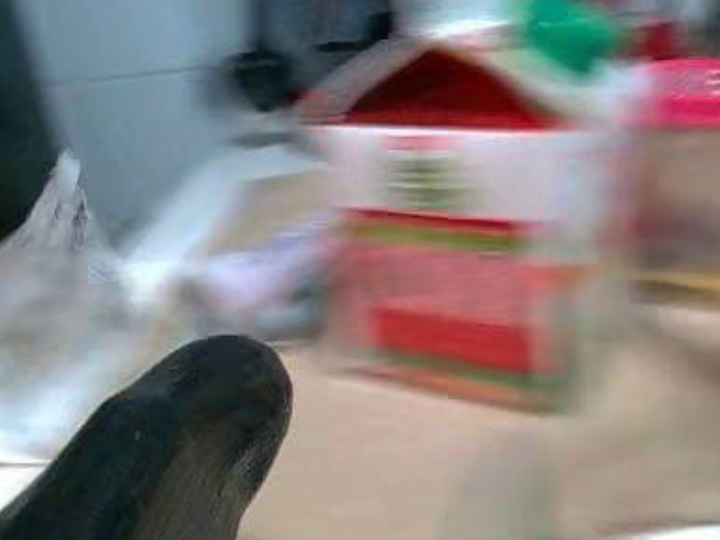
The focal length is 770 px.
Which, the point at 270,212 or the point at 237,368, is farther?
the point at 270,212

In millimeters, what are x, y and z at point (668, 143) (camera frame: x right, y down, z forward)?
(95, -39, 228)

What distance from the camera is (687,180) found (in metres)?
0.232

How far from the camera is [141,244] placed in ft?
1.188

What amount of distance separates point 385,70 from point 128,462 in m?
0.133

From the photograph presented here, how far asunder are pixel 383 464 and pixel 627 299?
105 mm

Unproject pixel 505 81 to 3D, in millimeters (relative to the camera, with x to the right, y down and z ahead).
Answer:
(32, -41, 167)

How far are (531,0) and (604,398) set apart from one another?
101 mm

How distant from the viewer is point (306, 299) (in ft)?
0.799

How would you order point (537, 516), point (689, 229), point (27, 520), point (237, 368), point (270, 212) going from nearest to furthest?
1. point (27, 520)
2. point (237, 368)
3. point (537, 516)
4. point (689, 229)
5. point (270, 212)

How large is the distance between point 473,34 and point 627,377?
0.316 ft

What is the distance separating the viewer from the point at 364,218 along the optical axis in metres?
0.194

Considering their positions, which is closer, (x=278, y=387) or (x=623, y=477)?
(x=278, y=387)

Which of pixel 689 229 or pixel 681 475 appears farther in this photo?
pixel 689 229

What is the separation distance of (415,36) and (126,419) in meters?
0.124

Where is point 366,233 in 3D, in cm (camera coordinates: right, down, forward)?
(0.2, -0.9, 19.6)

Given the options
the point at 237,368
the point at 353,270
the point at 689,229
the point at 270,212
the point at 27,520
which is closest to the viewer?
the point at 27,520

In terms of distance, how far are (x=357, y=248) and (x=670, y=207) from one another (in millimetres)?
109

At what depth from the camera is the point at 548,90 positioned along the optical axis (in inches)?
6.62

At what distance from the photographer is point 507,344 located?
0.184 metres

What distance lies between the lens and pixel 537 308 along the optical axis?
0.176 meters

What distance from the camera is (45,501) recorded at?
65mm

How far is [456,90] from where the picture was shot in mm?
174
